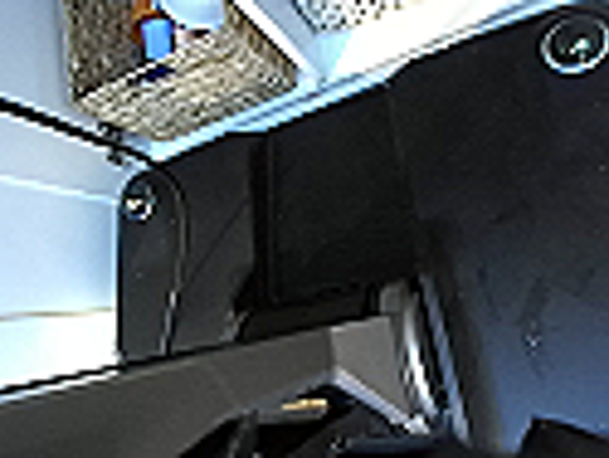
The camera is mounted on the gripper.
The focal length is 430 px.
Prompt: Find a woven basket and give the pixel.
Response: (172, 60)

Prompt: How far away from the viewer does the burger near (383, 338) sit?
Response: I can't tell, because I don't see any burger.

